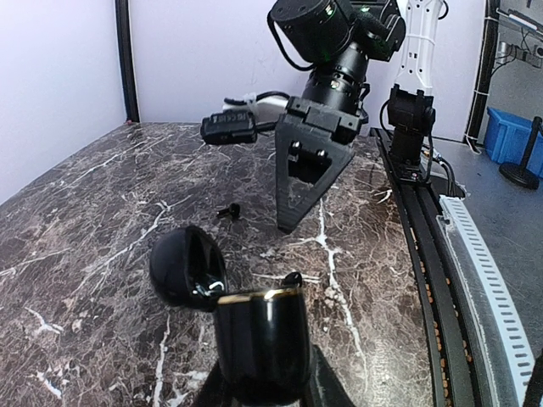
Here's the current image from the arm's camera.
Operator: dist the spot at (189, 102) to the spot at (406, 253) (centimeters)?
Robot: 72.0 cm.
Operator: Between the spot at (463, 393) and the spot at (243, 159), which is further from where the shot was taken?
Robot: The spot at (243, 159).
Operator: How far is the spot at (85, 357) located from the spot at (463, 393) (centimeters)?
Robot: 33.1 cm.
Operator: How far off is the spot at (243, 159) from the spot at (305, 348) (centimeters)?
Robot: 49.2 cm.
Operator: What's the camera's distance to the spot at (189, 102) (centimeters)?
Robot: 80.5 cm.
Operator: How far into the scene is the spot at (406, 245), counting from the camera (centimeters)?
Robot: 33.5 cm.
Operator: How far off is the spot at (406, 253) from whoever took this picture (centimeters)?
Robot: 32.3 cm.
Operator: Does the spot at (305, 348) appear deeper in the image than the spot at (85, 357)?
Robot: No.
